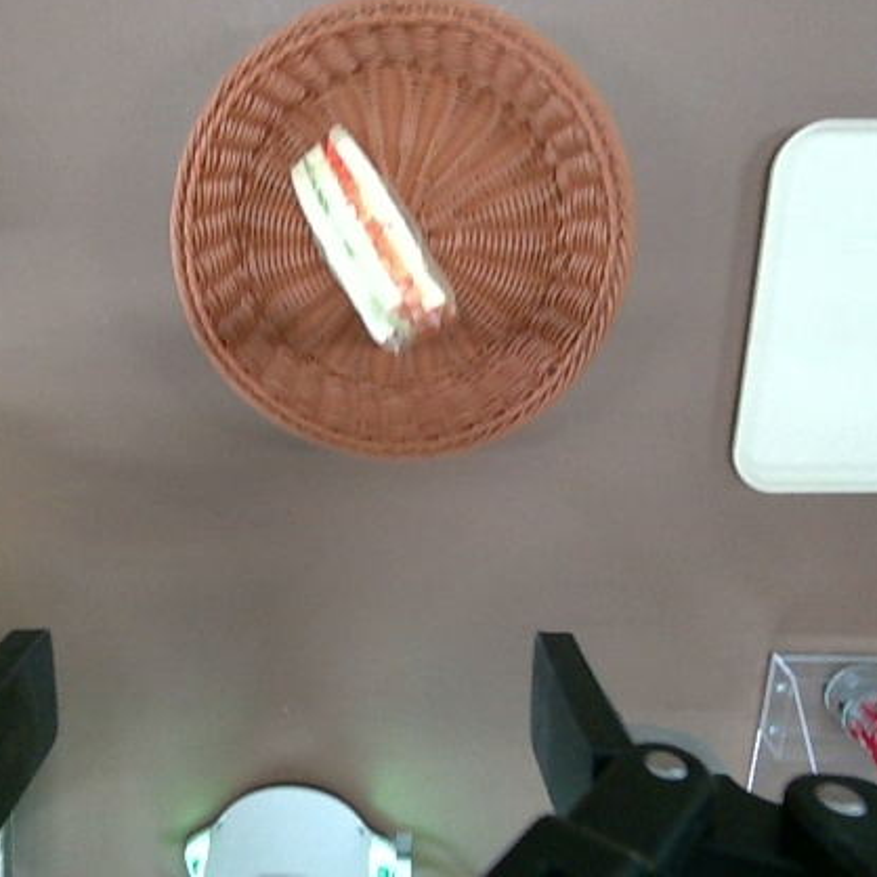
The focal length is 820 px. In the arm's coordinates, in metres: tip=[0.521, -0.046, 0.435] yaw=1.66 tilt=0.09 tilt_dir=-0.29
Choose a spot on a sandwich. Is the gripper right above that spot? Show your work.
Sandwich: at (372, 236)
Going straight down, the gripper lands at: (360, 306)
Gap right in the picture ≈ 0.010 m
Gap up in the picture ≈ 0.057 m
Picture right, in the arm's axes = (cos(yaw), sin(yaw)) = (cos(1.66), sin(1.66)) = (-0.089, 0.996)
Picture up, in the arm's axes = (-sin(yaw), cos(yaw)) = (-0.996, -0.089)
Move = gap right · picture right + gap up · picture up = 0.010 · (-0.089, 0.996) + 0.057 · (-0.996, -0.089) = (-0.058, 0.005) m
Target = tip + move = (0.521, -0.046) + (-0.058, 0.005) = (0.463, -0.041) m
Distance to move = √((-0.058)² + 0.005²) = 0.058 m
Lined up (within 0.02 m)? 0.058 ≥ 0.02, so no
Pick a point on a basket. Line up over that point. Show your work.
Basket: at (523, 355)
Going straight down, the gripper lands at: (360, 306)
Gap right in the picture ≈ 0.113 m
Gap up in the picture ≈ -0.030 m
Picture right, in the arm's axes = (cos(yaw), sin(yaw)) = (cos(1.66), sin(1.66)) = (-0.089, 0.996)
Picture up, in the arm's axes = (-sin(yaw), cos(yaw)) = (-0.996, -0.089)
Move = gap right · picture right + gap up · picture up = 0.113 · (-0.089, 0.996) + (-0.030) · (-0.996, -0.089) = (0.020, 0.115) m
Target = tip + move = (0.521, -0.046) + (0.020, 0.115) = (0.541, 0.069) m
Distance to move = √(0.020² + 0.115²) = 0.117 m
Lined up to begin with (within 0.02 m)? 0.117 ≥ 0.02, so no
